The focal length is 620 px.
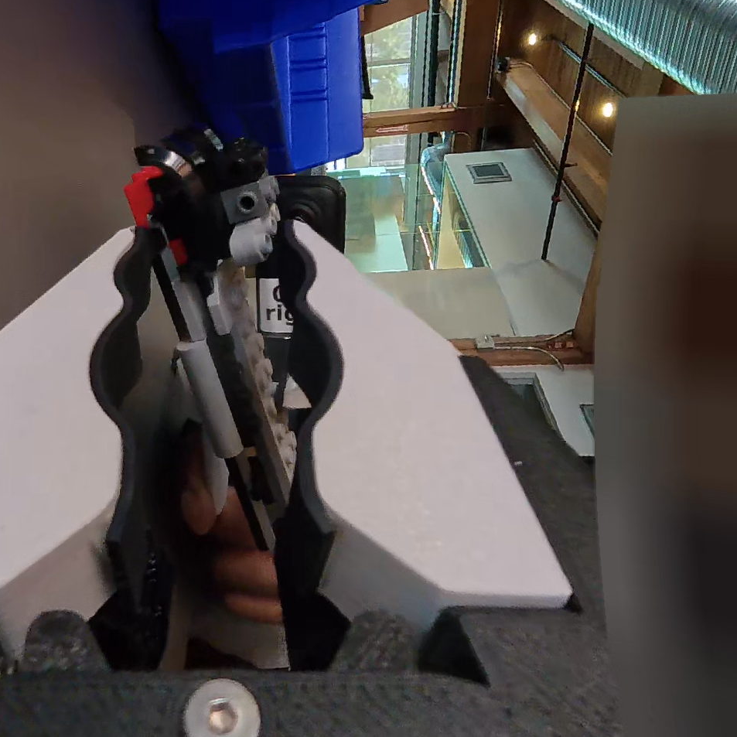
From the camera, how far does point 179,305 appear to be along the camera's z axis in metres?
0.143

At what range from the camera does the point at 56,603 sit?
64mm

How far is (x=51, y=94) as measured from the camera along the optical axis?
0.145 meters

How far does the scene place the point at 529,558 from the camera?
2.97 inches

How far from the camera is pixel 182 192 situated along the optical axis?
12.5 cm

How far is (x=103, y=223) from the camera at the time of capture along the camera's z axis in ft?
0.615
